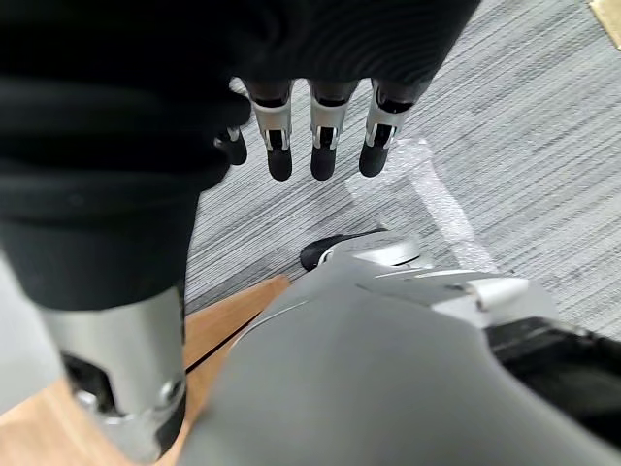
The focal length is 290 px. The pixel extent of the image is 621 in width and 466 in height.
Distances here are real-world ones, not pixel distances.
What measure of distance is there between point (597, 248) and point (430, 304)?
0.70m

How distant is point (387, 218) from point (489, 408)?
0.57 metres

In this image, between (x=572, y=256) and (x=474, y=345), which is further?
(x=572, y=256)

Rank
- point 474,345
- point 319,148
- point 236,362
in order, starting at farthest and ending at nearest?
point 319,148
point 236,362
point 474,345

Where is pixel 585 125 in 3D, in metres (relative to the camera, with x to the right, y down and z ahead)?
(0.547, -0.230, 0.557)

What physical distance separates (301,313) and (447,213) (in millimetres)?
552

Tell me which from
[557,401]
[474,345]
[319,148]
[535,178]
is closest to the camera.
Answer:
[557,401]

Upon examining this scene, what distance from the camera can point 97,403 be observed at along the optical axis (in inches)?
2.49

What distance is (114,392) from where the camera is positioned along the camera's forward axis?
0.06 meters

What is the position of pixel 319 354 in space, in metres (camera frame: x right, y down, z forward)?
(0.006, 0.040, 0.106)

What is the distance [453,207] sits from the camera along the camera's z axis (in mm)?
595

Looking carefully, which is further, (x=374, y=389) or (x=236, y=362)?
(x=236, y=362)

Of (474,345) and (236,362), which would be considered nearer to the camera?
(474,345)

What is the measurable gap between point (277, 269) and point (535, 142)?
57.4cm

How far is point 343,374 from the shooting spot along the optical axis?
9.3cm

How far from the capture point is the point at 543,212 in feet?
1.89

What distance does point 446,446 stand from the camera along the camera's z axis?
0.06 metres

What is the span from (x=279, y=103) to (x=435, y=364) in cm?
11.9

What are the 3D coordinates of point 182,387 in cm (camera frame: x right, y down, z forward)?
(-3.1, 3.7, 7.5)

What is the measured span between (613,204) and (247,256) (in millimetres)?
742

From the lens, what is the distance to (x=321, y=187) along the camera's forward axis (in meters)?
0.62

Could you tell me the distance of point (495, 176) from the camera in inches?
22.92

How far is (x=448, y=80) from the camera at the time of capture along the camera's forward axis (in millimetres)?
581
